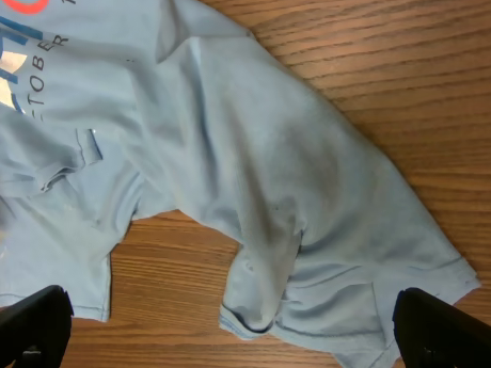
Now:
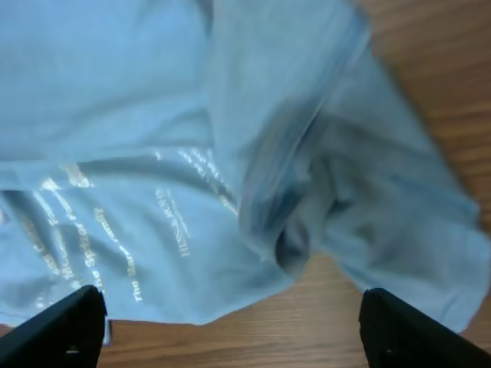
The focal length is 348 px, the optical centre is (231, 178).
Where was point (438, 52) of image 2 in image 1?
[469, 124]
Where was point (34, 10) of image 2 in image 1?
[134, 28]
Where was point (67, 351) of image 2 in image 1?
on the gripper
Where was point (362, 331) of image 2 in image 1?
on the gripper
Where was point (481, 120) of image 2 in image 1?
out of view
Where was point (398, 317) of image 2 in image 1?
on the gripper
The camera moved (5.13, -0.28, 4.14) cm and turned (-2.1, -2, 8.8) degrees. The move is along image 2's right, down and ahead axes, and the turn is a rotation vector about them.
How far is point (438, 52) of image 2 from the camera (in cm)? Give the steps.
Match in image 1: (469, 124)
Lens distortion: small
With the camera's turn undone = (469, 124) rotated by (2.1, 2, -8.8) degrees = (477, 71)
Parallax in x = 477 - 438 = 39 px
Pixels from centre = 477 - 231 = 246 px
Depth = (focal length * move right - pixels from centre * move ahead) / parallax = (348 * 5.13 - 246 * 4.14) / 39 = (1785.24 - 1018.44) / 39 = 766.8 / 39 = 19.7 cm
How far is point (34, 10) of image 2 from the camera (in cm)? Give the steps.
Match in image 1: (134, 28)
Lens distortion: small
With the camera's turn undone = (134, 28) rotated by (2.1, 2, -8.8) degrees = (123, 30)
Parallax in x = 123 - 34 = 89 px
Pixels from centre = 123 - 231 = -108 px
Depth = (focal length * move right - pixels from centre * move ahead) / parallax = (348 * 5.13 - (-108) * 4.14) / 89 = (1785.24 - (-447.12)) / 89 = 2232.36 / 89 = 25.1 cm
